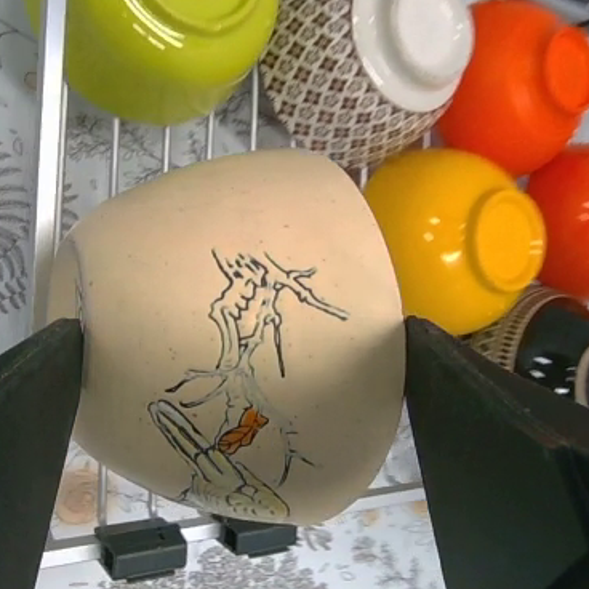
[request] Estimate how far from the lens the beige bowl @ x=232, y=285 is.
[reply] Looks like 13.6 cm.
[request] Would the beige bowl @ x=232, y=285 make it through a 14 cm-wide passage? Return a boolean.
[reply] True
